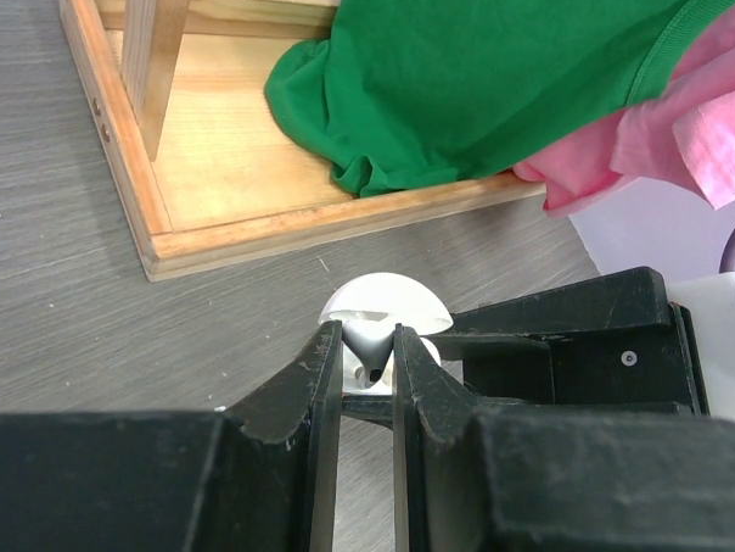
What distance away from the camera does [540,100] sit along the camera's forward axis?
380 mm

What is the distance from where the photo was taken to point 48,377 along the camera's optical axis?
0.973 ft

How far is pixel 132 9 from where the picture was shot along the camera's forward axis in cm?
27.5

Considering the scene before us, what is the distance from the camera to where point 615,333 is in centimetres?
17.7

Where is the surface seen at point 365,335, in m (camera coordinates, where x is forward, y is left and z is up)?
(0.148, 0.001, -0.018)

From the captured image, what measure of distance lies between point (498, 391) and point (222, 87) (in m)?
0.36

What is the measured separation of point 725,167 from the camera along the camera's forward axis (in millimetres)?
305

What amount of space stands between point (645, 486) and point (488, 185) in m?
0.48

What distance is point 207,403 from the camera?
33.7 cm

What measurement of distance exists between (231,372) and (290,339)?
54 mm

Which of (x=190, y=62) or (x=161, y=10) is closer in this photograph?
(x=161, y=10)

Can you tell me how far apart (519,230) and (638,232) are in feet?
0.60

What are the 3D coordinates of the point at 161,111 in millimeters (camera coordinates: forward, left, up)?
(322, 139, 111)

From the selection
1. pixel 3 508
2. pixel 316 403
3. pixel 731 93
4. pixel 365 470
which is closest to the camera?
pixel 3 508

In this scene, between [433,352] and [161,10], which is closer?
[433,352]

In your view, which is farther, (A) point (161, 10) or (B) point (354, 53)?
(B) point (354, 53)

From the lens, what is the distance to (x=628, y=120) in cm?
35.7

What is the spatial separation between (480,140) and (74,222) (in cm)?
34.5

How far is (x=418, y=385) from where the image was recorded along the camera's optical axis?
0.309 ft

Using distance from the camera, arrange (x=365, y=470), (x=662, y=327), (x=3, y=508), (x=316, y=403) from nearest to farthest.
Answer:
1. (x=3, y=508)
2. (x=316, y=403)
3. (x=662, y=327)
4. (x=365, y=470)

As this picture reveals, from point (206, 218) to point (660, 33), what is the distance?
1.105 feet

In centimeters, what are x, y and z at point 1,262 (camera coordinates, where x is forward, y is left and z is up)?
(30.6, 23.6, 0.9)

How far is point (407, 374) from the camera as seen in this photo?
10.1 cm
